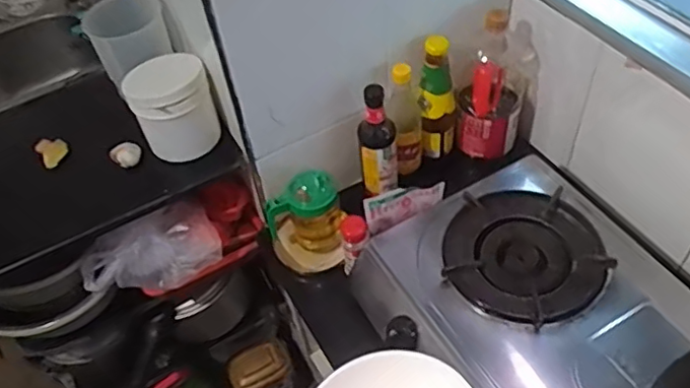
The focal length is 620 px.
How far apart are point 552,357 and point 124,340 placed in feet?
2.86

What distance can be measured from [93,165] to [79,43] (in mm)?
302

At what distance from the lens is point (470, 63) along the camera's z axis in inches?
42.79

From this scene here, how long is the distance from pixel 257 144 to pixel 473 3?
43.1 centimetres

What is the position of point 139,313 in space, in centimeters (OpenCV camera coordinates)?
(-39.9, 23.1, 119.3)

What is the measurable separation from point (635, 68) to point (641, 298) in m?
0.33

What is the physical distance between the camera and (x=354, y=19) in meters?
1.01

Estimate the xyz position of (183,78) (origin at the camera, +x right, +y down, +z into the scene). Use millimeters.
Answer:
(-254, -181, 967)

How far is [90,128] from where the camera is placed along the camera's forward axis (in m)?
1.12

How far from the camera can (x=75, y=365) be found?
129.6 cm

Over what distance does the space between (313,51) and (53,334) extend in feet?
2.24

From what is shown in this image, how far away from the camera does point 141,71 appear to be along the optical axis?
1.01 m

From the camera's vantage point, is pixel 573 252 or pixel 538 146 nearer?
pixel 573 252

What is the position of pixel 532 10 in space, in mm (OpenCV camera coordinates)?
(314, -307, 1031)

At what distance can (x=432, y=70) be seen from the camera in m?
1.02

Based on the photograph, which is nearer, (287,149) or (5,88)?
(287,149)

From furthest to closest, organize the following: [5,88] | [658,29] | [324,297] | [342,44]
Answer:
[5,88] > [324,297] > [342,44] > [658,29]

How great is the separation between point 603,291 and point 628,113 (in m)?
0.50

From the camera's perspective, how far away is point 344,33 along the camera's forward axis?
1011 millimetres

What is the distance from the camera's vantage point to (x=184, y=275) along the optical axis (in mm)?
1082

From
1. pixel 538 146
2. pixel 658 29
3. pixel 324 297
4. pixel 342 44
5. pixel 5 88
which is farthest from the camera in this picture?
pixel 5 88

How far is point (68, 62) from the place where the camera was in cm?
133.3
